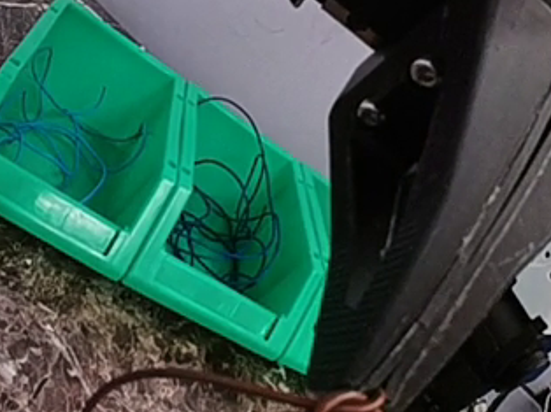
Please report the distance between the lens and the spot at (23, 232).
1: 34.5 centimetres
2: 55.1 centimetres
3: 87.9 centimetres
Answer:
1
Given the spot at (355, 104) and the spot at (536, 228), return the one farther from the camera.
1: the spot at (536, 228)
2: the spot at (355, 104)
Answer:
2
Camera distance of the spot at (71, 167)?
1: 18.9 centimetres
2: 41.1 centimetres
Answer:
2
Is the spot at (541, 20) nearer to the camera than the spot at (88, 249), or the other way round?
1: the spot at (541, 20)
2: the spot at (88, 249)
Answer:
1
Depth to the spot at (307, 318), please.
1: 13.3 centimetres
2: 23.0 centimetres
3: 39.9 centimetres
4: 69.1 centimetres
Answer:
3
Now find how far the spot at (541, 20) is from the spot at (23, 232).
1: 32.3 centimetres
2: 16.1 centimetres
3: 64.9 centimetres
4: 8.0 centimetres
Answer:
1
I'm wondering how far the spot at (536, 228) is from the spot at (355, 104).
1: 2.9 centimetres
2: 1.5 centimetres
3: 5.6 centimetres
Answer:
3
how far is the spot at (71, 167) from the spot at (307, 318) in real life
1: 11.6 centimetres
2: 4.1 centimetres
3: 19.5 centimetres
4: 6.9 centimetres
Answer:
3
